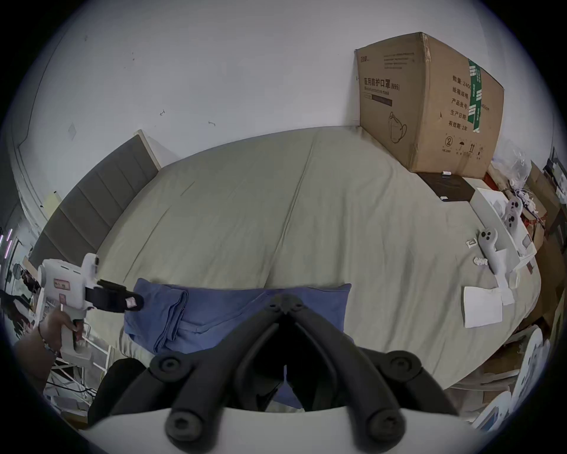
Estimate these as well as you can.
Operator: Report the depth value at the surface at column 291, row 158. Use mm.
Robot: Depth: 612 mm.
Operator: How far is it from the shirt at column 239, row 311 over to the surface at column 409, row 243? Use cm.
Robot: roughly 35.7 cm
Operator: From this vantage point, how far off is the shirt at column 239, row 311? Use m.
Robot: I'd estimate 0.257 m.
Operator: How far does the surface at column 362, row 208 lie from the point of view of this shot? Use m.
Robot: Somewhere near 0.377 m.
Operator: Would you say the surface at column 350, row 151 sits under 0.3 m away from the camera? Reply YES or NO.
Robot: NO
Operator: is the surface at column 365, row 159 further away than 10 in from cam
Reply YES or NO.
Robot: YES
